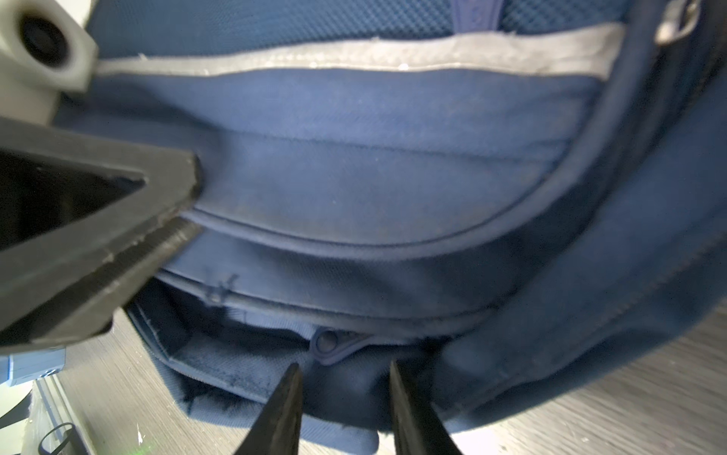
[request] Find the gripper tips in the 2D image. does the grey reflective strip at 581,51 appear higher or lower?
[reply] higher
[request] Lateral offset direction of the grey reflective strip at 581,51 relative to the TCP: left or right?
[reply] right
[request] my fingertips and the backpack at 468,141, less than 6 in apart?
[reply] yes
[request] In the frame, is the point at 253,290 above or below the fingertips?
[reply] above
